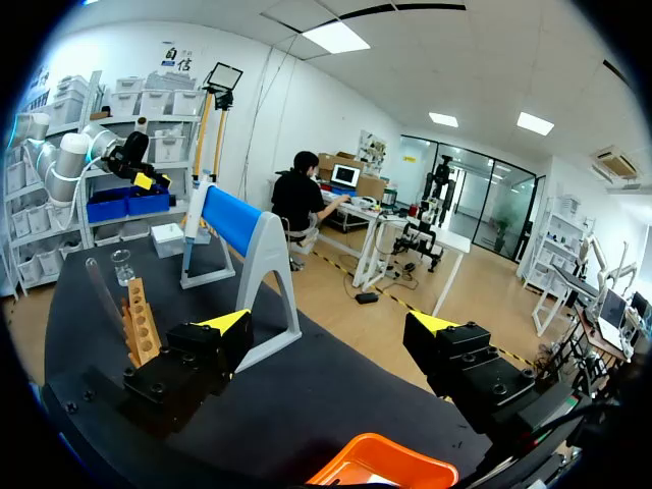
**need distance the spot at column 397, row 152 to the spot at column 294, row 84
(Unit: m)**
3.84

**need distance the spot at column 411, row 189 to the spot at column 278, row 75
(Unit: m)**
4.46

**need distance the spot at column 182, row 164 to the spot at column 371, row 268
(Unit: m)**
1.96

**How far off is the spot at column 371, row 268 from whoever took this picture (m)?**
1.90

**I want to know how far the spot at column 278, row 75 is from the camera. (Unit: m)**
2.25

